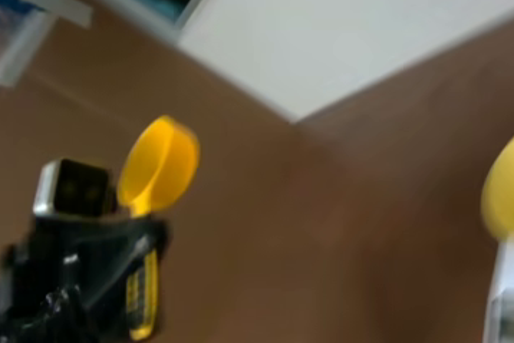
Prompt: The bright-yellow plastic scoop at pixel (162, 158): how wide?
Response: 6.8 centimeters

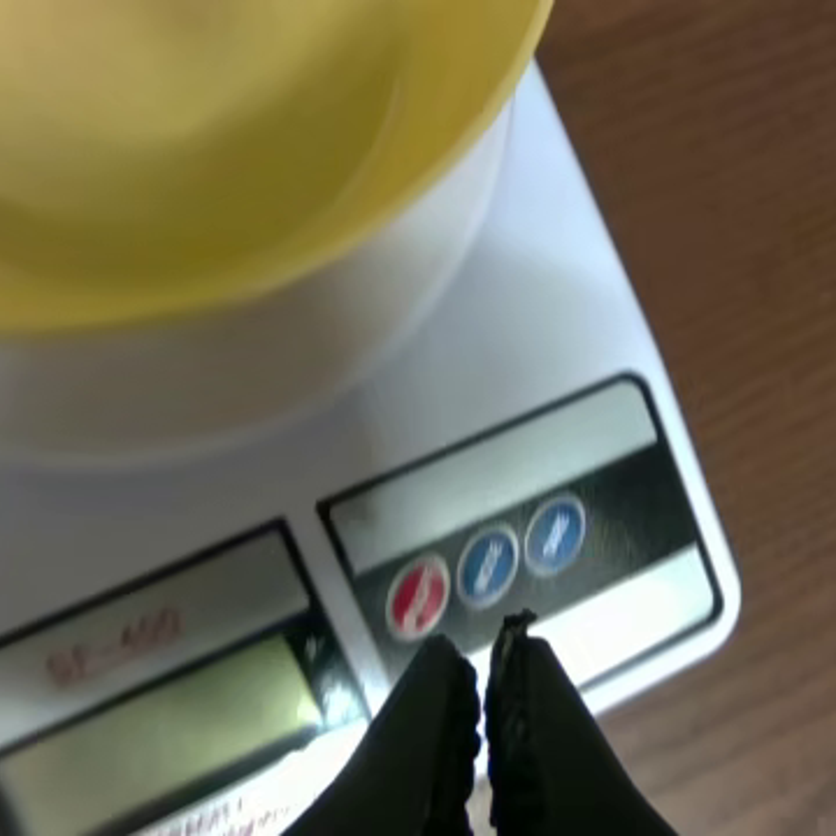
Prompt: The blue TARE button at pixel (558, 525): how wide?
Response: 1.1 centimeters

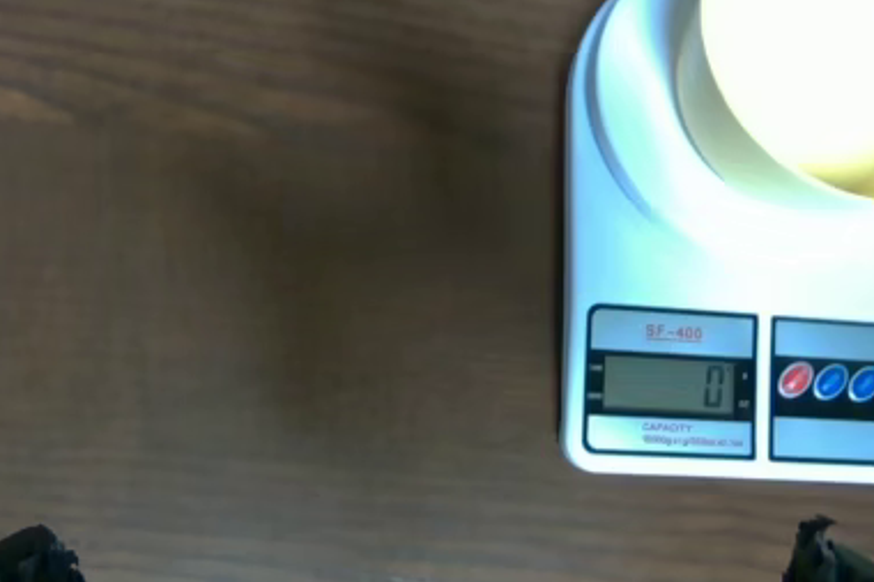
Prompt: The display: how wide?
Response: 2.1 centimeters

